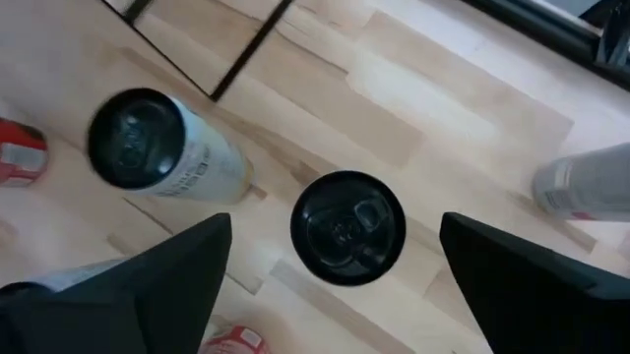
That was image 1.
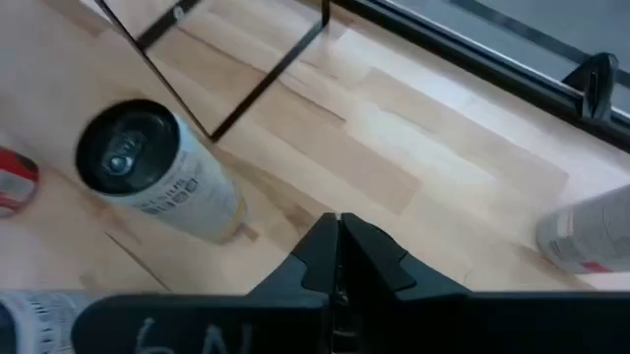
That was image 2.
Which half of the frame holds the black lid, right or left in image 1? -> Left
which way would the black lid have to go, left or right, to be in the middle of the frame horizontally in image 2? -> Right
